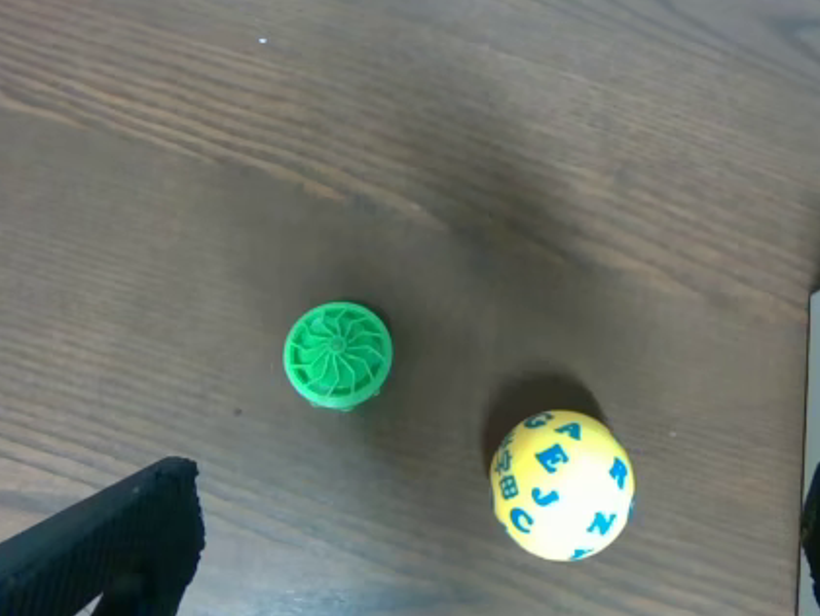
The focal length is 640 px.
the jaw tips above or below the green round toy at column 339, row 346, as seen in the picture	below
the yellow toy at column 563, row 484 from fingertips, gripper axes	30 mm to the right, 124 mm down and 127 mm forward
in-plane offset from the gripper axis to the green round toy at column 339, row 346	75 mm to the left and 96 mm down
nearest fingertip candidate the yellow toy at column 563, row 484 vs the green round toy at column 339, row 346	the yellow toy
